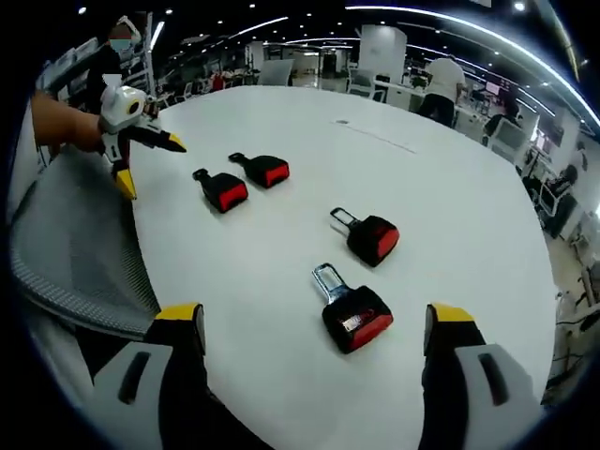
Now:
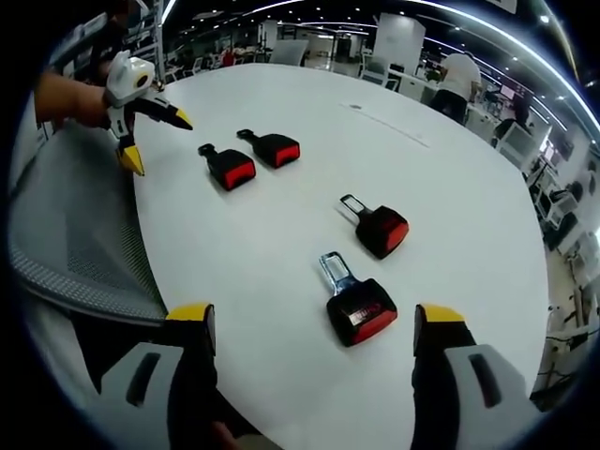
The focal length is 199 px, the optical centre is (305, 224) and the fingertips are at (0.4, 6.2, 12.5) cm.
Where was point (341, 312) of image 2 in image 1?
[336, 320]
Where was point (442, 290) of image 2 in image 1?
[440, 289]
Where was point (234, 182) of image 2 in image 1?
[228, 204]
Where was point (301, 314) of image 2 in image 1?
[296, 324]
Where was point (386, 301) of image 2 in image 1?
[380, 306]
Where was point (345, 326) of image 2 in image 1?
[341, 333]
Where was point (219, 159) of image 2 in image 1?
[213, 183]
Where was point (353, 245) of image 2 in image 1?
[345, 255]
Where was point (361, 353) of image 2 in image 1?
[359, 359]
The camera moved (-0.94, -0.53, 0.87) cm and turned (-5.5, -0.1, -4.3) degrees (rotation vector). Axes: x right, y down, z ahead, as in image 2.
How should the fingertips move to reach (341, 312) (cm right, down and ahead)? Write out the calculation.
Same point in image 1: (336, 320)
Lens distortion: too large to triangulate
Estimated depth ≈ 14.5 cm
Right of the camera ≈ 2.9 cm
Down from the camera ≈ 7.0 cm
From the fingertips = (right, down, depth) − fingertips = (2.9, 7.0, 14.5) − (0.4, 6.2, 12.5) = (2.5, 0.8, 2.0) cm
Between the fingers? no
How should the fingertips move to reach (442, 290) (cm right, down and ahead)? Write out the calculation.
Same point in image 1: (440, 289)
Lens distortion: too large to triangulate
Estimated depth ≈ 18.2 cm
Right of the camera ≈ 15.9 cm
Down from the camera ≈ 7.6 cm
From the fingertips = (right, down, depth) − fingertips = (15.9, 7.6, 18.2) − (0.4, 6.2, 12.5) = (15.5, 1.4, 5.7) cm
Between the fingers? no
